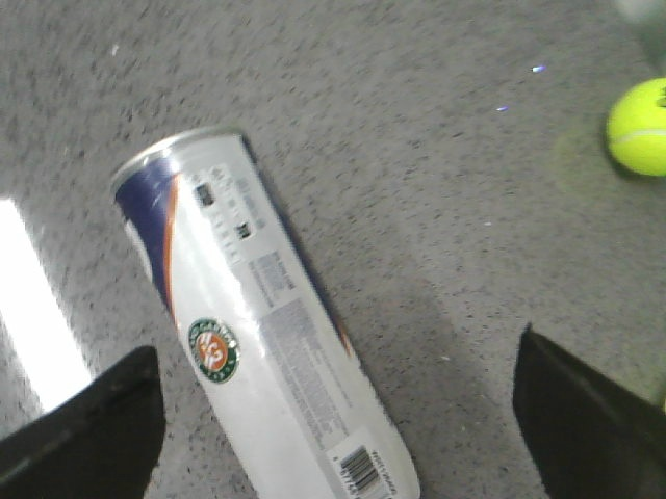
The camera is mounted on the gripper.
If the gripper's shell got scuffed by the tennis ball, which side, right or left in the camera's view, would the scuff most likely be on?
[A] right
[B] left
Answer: A
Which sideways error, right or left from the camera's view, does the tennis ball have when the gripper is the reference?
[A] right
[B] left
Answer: A
